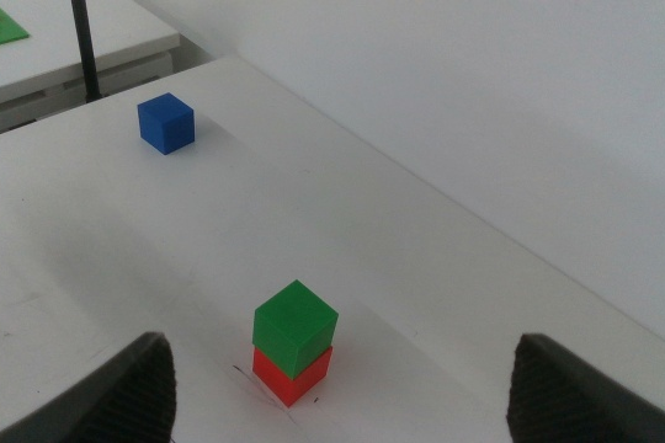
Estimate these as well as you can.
- Is the gripper going to be short of the green cube near 296,319 even after moving 400 millimeters in the direction it points? Return a boolean.
- False
- Work out how far left or right the green cube near 296,319 is from the claw.
- 22 millimeters left
